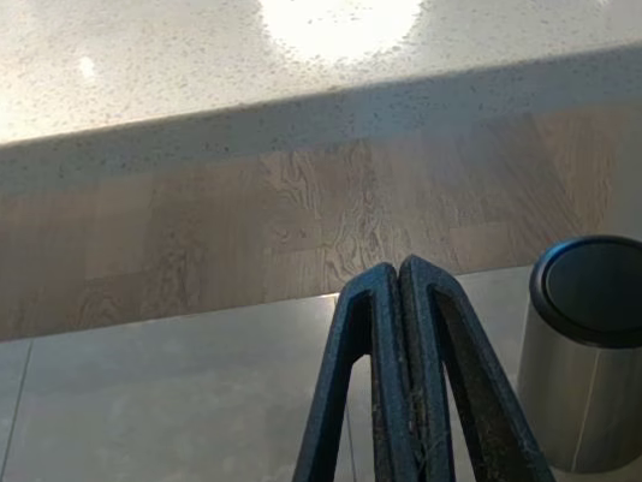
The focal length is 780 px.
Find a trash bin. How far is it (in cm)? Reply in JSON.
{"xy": [608, 286], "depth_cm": 104.2}
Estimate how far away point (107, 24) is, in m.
0.562
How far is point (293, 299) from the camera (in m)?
1.483
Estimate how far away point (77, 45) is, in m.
0.548
